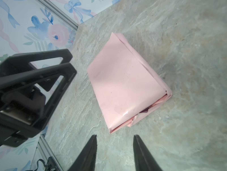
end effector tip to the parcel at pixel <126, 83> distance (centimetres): 12.6
